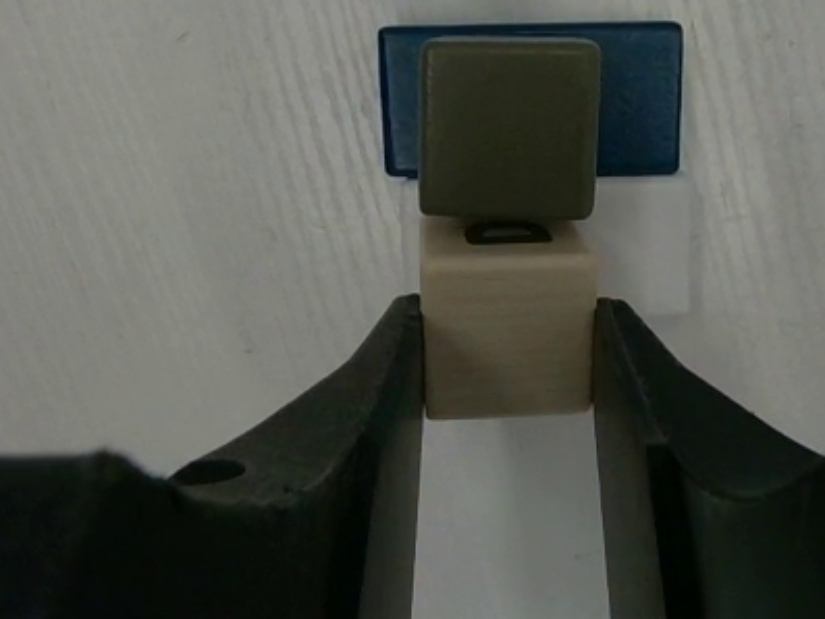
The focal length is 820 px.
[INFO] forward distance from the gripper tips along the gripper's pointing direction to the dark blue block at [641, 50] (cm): 4.0
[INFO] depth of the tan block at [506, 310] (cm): 13.4
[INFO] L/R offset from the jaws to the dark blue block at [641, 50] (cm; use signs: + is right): 2.3
